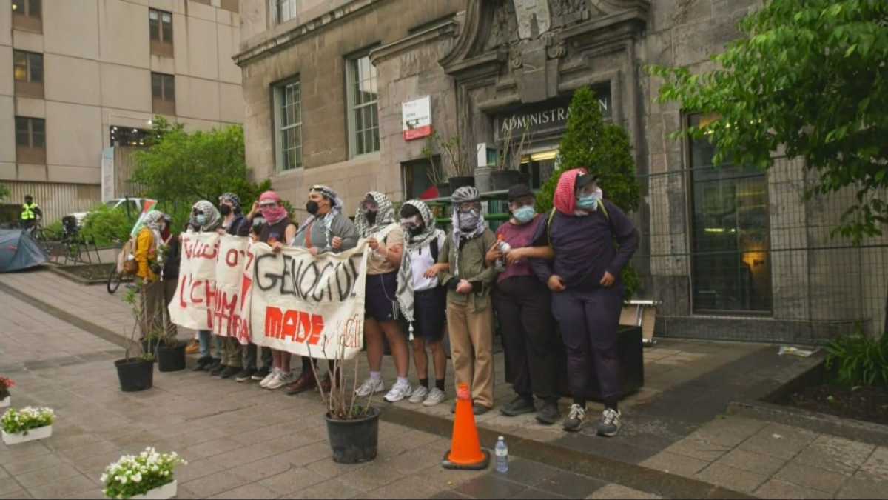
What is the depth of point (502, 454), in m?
4.605
